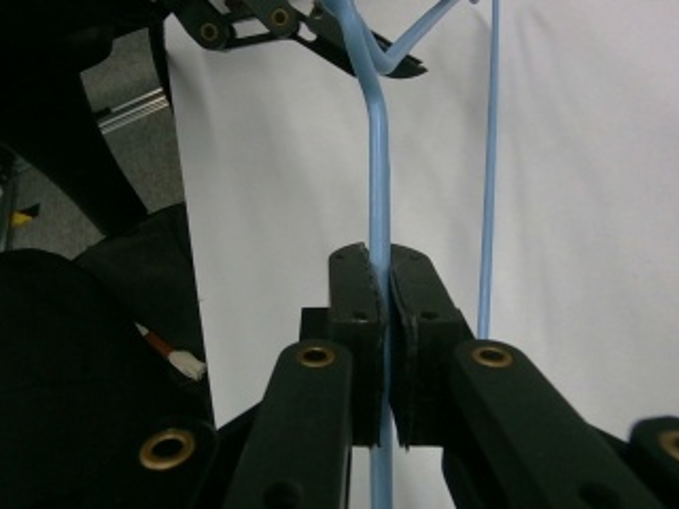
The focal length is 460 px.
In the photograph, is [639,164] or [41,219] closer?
[639,164]

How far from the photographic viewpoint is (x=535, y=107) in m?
0.247

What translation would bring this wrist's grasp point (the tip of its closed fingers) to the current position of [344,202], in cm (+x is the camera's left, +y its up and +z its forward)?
(0.5, 3.4, 13.5)

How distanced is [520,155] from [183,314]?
24.2cm

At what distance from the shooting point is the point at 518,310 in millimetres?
199

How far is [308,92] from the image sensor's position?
11.56 inches

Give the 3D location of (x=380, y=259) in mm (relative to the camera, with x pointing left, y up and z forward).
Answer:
(-9, -1, 100)

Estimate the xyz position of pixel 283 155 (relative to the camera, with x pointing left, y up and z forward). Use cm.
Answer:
(3.3, 5.9, 27.4)

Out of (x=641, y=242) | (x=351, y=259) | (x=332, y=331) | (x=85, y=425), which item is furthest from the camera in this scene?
(x=85, y=425)

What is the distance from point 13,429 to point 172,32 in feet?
0.978

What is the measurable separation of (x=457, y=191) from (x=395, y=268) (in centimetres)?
15.0

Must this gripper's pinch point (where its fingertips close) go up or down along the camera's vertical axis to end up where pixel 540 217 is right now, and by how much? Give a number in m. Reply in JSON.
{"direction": "up", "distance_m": 0.024}

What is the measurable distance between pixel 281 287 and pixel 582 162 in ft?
0.526

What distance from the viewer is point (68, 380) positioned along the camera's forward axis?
0.248 metres

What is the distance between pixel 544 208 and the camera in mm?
219

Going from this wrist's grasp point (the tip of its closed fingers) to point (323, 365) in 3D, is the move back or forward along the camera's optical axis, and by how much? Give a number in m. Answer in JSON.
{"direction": "back", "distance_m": 0.045}

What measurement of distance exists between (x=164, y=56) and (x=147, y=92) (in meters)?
1.231

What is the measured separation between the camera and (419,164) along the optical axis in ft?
0.812

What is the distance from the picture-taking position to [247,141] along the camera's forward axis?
0.287 meters

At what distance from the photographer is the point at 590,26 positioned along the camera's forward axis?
0.263 metres

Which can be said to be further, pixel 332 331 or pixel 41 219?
pixel 41 219

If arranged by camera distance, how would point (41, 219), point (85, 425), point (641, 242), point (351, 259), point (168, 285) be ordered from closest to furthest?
point (351, 259)
point (641, 242)
point (85, 425)
point (168, 285)
point (41, 219)

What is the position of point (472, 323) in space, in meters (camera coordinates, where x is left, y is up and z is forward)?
(-0.058, -0.030, 0.202)

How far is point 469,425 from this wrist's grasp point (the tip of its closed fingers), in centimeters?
5.5

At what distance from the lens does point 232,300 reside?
0.236 metres

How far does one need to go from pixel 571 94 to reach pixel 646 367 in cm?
14.6

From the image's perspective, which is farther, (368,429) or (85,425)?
(85,425)
